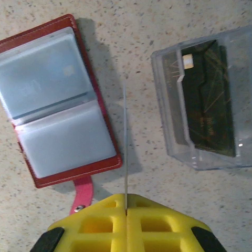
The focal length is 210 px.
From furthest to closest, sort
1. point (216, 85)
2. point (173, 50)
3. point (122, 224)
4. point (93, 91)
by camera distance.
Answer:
point (93, 91) > point (173, 50) > point (216, 85) > point (122, 224)

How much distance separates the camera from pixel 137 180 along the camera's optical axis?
227mm

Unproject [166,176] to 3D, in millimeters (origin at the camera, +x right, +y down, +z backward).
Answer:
(44, 55, -224)

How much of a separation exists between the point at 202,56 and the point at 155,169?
12.3cm

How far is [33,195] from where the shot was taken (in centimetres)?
24.2

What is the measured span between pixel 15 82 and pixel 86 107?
0.242 ft

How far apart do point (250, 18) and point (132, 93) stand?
0.124 meters

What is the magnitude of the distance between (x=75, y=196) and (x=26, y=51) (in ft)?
0.524

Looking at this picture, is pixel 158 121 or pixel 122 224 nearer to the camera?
pixel 122 224

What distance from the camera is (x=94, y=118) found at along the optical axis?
20.6 centimetres

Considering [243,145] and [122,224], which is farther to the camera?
[243,145]

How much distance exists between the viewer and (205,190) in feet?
0.733

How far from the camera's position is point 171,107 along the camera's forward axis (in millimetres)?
202

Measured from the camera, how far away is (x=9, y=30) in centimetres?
20.2

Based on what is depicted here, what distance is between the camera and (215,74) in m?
0.153

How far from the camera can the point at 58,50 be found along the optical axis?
192 mm

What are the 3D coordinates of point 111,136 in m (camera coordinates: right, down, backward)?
(-0.015, 0.011, -0.213)
